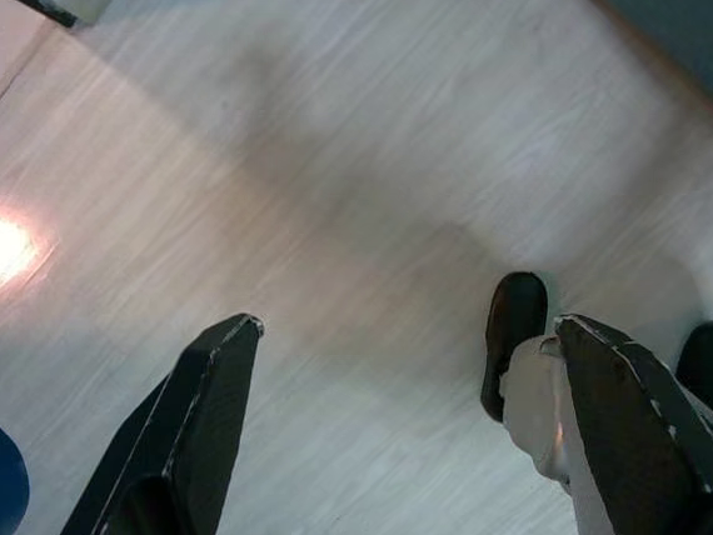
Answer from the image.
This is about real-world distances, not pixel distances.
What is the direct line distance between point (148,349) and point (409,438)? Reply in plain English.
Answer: distance from point (148,349) to point (409,438) is roughly 14.5 inches
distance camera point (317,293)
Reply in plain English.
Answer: Looking through the camera, point (317,293) is about 26.3 inches away.
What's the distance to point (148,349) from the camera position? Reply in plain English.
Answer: Point (148,349) is at a depth of 27.7 inches.
